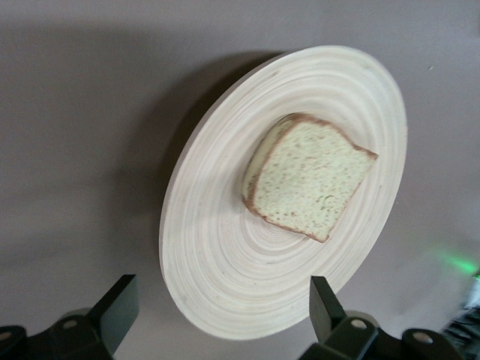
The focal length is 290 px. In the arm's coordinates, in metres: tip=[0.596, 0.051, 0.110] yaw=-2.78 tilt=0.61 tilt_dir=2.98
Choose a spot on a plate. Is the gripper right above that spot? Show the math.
Plate: at (237, 271)
Spot straight below the gripper: (178, 234)
Gap right in the picture: about 0.062 m
Gap up in the picture: about -0.077 m
Picture right, in the arm's axes = (cos(yaw), sin(yaw)) = (cos(-2.78), sin(-2.78)) = (-0.935, -0.354)
Picture up, in the arm's axes = (-sin(yaw), cos(yaw)) = (0.354, -0.935)
Move = gap right * picture right + gap up * picture up = 0.062 * (-0.935, -0.354) + (-0.077) * (0.354, -0.935) = (-0.085, 0.050) m
Target = tip + move = (0.596, 0.051) + (-0.085, 0.050) = (0.511, 0.101) m
Distance to move = sqrt((-0.085)^2 + 0.050^2) = 0.099 m
Lined up (within 0.02 m)? 0.099 >= 0.02, so no
